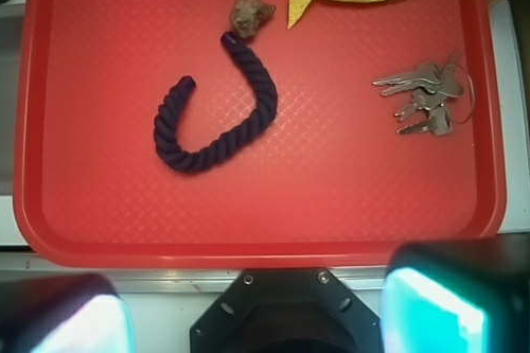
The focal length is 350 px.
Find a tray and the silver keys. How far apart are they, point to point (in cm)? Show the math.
Tray: at (254, 221), depth ~ 29.6 cm
Silver keys: at (424, 99), depth ~ 30.3 cm
Difference across the image ~ 18.3 cm
Depth difference = 30.3 - 29.6 = 0.7 cm
Total distance = sqrt(difference across the image**2 + depth difference**2) = sqrt(18.3**2 + 0.7**2) = 18.3 cm
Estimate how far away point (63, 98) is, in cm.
29.8
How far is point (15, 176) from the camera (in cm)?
28.0
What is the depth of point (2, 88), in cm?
30.0
